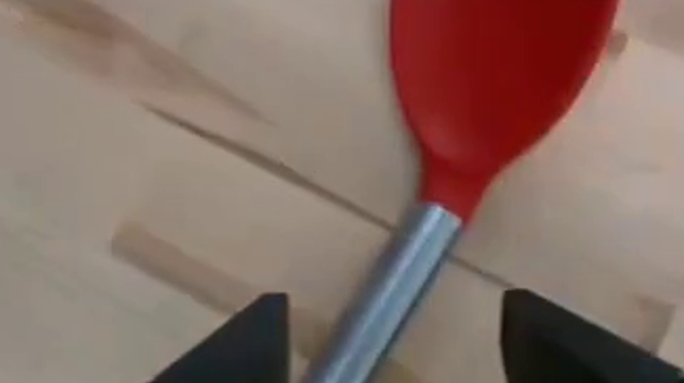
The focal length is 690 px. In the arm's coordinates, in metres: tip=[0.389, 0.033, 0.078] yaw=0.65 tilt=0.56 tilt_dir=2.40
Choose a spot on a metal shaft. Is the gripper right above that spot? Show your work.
Metal shaft: pixel (405, 268)
Going straight down, the gripper lands at: (414, 334)
Gap right in the image ≈ -0.002 m
Gap up in the image ≈ 0.018 m
Image right, in the arm's axes = (cos(yaw), sin(yaw)) = (cos(0.65), sin(0.65)) = (0.796, 0.605)
Image up, in the arm's axes = (-sin(yaw), cos(yaw)) = (-0.605, 0.796)
Move = gap right · image right + gap up · image up = -0.002 · (0.796, 0.605) + 0.018 · (-0.605, 0.796) = (-0.012, 0.013) m
New position = tip + move = (0.389, 0.033) + (-0.012, 0.013) = (0.377, 0.046) m
Length of the move = √((-0.012)² + 0.013²) = 0.018 m
Lined up (within 0.02 m)? 0.018 < 0.02, so yes
